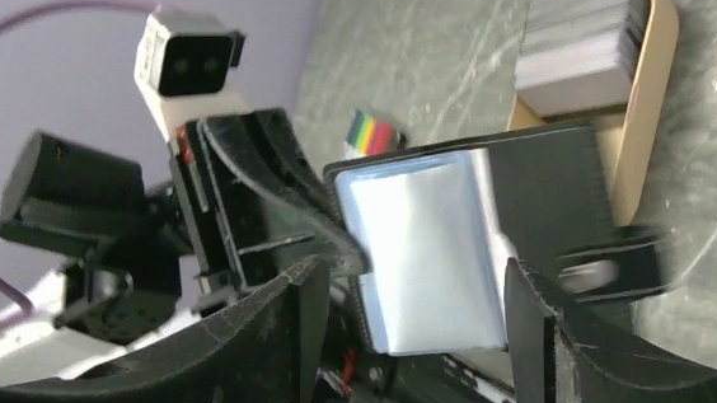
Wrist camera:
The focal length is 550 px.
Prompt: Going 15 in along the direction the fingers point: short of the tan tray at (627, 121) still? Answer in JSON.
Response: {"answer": false}

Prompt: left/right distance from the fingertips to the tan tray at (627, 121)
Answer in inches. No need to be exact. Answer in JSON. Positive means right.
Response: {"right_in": 5}

